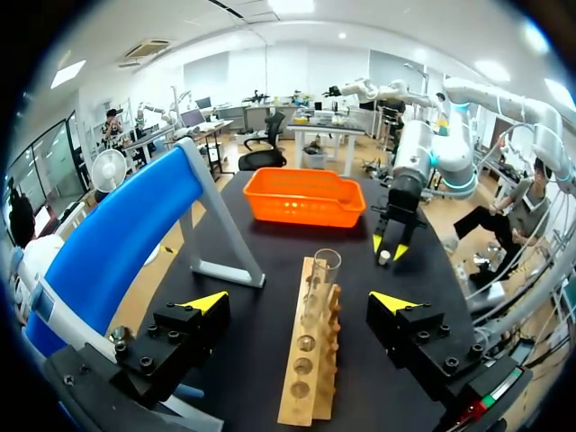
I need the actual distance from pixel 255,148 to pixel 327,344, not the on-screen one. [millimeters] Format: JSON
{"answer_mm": 3512}

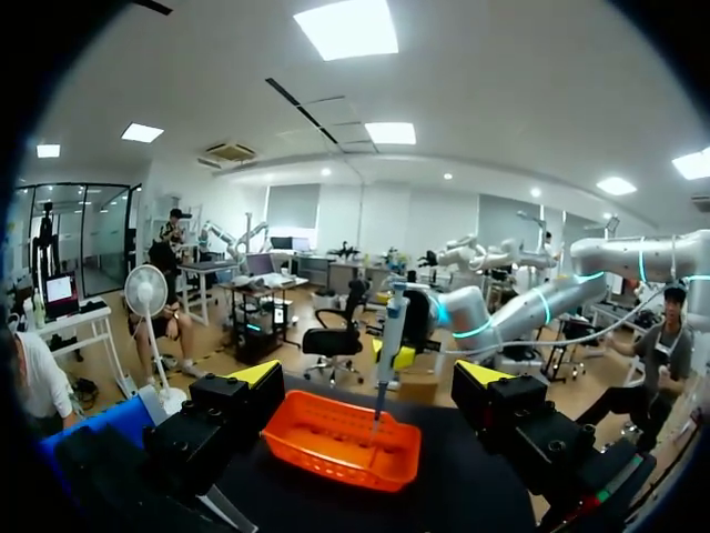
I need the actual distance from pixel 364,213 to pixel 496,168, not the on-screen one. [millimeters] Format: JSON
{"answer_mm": 2965}

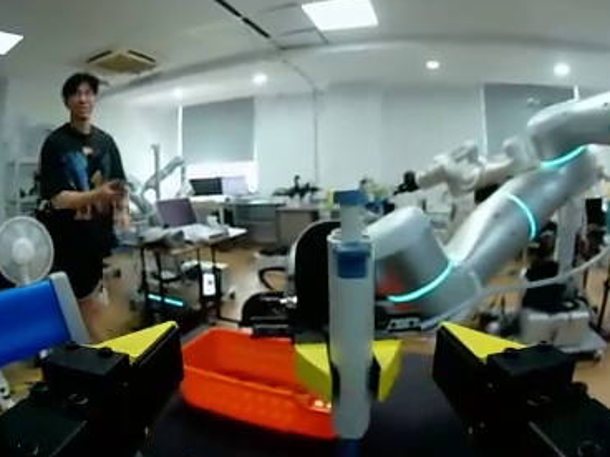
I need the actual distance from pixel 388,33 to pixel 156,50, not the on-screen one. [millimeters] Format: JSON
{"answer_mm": 2584}

